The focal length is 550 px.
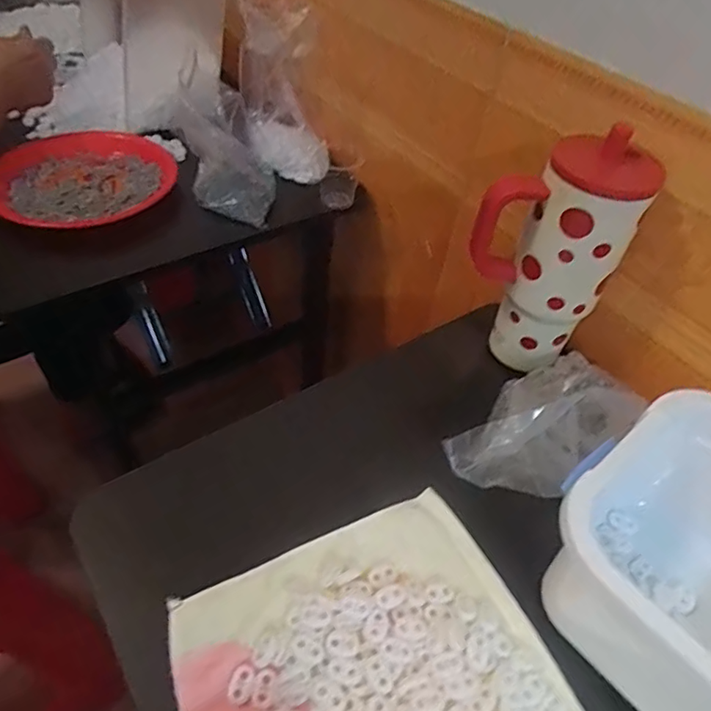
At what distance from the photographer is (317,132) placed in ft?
2.799

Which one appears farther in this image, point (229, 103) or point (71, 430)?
point (71, 430)

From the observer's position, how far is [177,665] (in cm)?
36.1

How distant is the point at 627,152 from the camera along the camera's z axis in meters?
0.439

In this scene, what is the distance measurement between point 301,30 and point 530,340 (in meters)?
0.500

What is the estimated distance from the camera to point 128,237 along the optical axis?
0.771 m

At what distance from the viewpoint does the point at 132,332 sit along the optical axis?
106.2 cm

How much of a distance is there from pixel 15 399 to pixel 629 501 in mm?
1119

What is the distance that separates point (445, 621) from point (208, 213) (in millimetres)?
596

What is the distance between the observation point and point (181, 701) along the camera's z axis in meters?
0.348

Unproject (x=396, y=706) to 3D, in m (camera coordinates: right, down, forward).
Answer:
(0.026, 0.223, 0.350)

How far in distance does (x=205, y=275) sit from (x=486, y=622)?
816 millimetres

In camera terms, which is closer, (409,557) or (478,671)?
(478,671)

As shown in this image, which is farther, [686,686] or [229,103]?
[229,103]

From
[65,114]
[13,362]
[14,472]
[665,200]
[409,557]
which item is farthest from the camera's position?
[14,472]

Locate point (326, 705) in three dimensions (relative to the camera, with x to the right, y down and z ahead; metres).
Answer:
(-0.018, 0.219, 0.343)

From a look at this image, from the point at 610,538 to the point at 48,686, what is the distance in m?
0.776

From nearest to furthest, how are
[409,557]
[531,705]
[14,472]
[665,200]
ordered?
[531,705]
[409,557]
[665,200]
[14,472]

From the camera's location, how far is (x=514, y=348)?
558 millimetres

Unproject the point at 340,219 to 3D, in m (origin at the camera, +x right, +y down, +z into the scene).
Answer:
(-0.023, -0.196, 0.797)

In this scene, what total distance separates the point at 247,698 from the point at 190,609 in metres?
0.073

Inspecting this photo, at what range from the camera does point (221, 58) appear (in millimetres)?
850

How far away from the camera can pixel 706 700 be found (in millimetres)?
373
